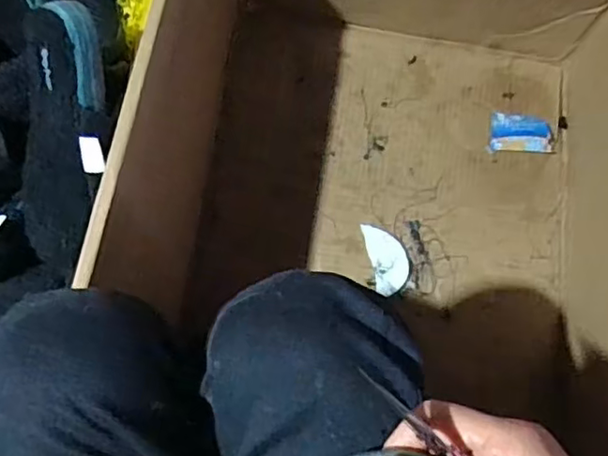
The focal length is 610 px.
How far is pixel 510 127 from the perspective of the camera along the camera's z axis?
0.802 m

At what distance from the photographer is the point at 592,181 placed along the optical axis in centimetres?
73.6

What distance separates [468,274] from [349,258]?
150 mm

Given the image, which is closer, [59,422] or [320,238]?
[59,422]

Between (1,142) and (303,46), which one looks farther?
(303,46)

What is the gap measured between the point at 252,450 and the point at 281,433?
0.73 inches

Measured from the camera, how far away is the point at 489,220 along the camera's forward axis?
0.784m

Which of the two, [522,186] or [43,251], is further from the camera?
[522,186]

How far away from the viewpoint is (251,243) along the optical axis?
2.385 ft

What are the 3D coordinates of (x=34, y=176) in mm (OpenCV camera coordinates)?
(-234, -44, 527)

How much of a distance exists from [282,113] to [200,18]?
15.4 centimetres

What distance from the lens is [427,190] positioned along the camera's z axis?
781 mm

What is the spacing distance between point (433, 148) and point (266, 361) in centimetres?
55.8

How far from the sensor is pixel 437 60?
837mm

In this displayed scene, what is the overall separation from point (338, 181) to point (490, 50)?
0.292 meters

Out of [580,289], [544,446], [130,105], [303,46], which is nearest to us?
[544,446]

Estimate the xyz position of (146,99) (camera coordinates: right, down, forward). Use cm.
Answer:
(-12.8, -10.4, 49.3)

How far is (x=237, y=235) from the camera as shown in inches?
28.48

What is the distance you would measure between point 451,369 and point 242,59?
0.463 metres

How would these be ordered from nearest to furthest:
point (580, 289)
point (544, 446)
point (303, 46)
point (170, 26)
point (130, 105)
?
point (544, 446)
point (130, 105)
point (170, 26)
point (580, 289)
point (303, 46)

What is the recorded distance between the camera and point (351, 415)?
0.291m

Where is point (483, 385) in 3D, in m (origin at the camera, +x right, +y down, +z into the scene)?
(0.208, 0.182, 0.704)

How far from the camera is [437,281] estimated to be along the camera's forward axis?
75.0cm
